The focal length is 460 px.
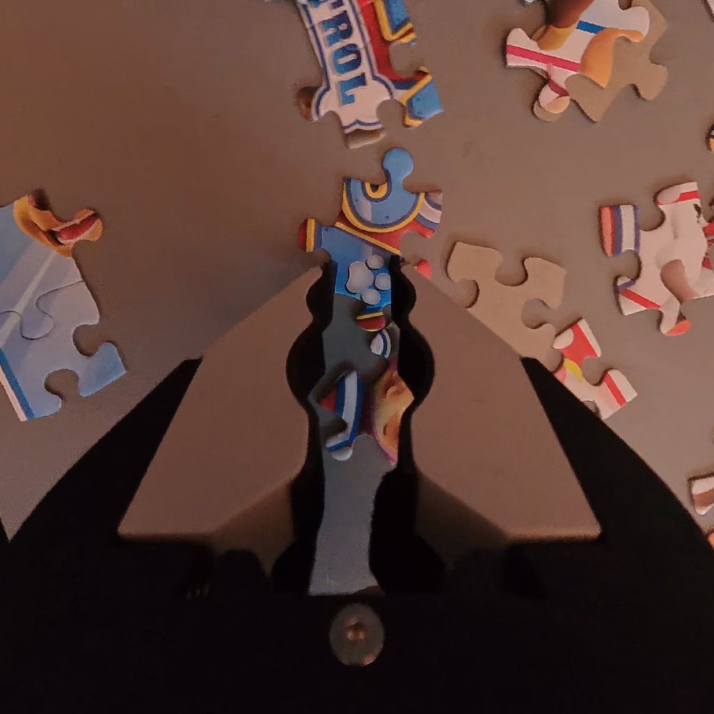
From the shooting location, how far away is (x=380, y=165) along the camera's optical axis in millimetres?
148

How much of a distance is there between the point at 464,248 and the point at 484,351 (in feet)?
0.221

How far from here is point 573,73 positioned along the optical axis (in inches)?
5.59

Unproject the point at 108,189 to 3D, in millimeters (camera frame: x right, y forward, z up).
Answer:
(-81, 148, 55)

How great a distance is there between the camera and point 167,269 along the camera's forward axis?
15.3cm

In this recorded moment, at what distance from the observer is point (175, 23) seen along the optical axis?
0.455 feet

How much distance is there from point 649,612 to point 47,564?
0.074 meters

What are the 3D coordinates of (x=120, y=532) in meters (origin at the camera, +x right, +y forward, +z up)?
(-0.032, 0.066, -0.023)

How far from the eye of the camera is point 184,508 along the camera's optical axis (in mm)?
69

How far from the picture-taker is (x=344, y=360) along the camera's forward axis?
6.28 inches

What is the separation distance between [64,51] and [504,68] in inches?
5.57

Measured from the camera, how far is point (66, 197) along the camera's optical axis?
0.148m

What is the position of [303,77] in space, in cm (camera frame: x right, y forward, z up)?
(-1.7, 14.2, 9.1)

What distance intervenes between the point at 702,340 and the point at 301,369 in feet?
0.475

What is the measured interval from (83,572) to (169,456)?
19mm

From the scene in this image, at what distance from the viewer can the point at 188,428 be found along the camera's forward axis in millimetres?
80

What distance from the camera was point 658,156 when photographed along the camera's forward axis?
0.149 metres
